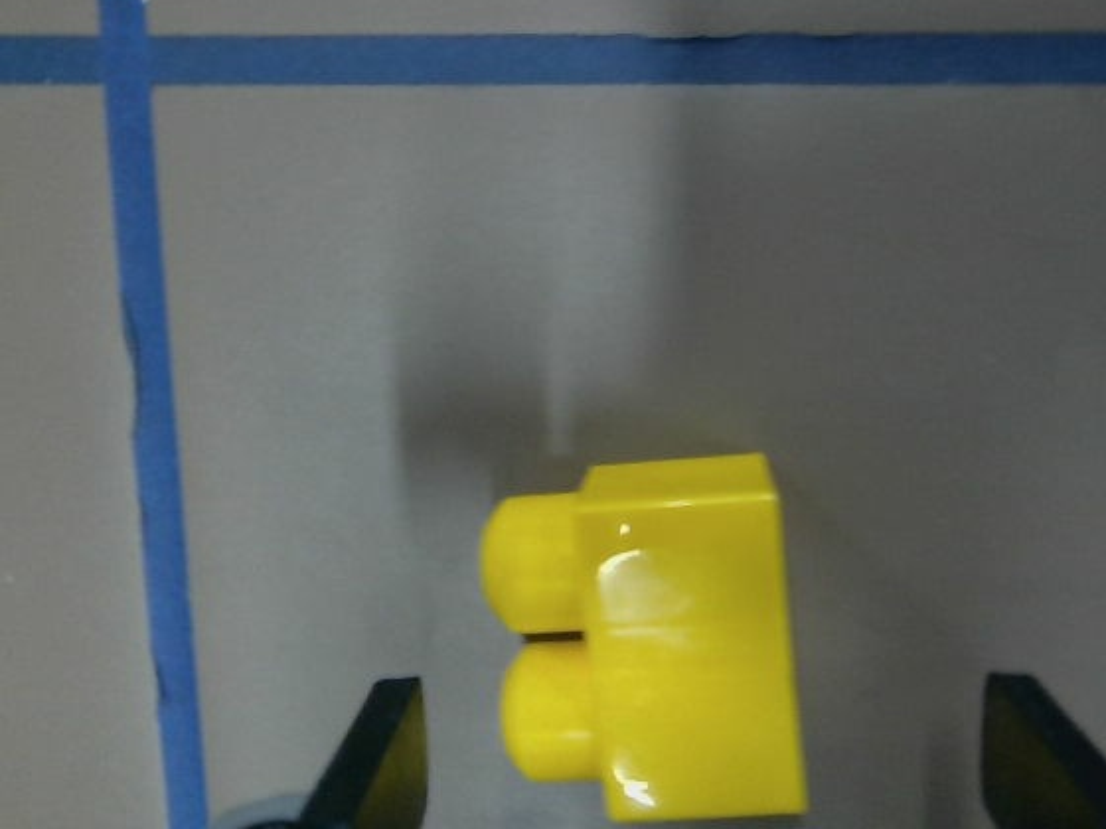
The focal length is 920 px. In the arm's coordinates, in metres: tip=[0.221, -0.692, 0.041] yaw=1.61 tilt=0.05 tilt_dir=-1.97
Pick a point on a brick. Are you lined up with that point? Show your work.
Brick: pixel (664, 642)
Spot straight below the gripper: (707, 672)
Offset right in the image ≈ -0.008 m
Offset up in the image ≈ 0.006 m
Image right, in the arm's axes = (cos(yaw), sin(yaw)) = (cos(1.61), sin(1.61)) = (-0.039, 0.999)
Image up, in the arm's axes = (-sin(yaw), cos(yaw)) = (-0.999, -0.039)
Move = offset right × image right + offset up × image up = -0.008 × (-0.039, 0.999) + 0.006 × (-0.999, -0.039) = (-0.006, -0.008) m
New position = tip + move = (0.221, -0.692) + (-0.006, -0.008) = (0.215, -0.700) m
Length of the move = √((-0.006)² + (-0.008)²) = 0.010 m
Lined up (within 0.02 m)? 0.010 < 0.02, so yes
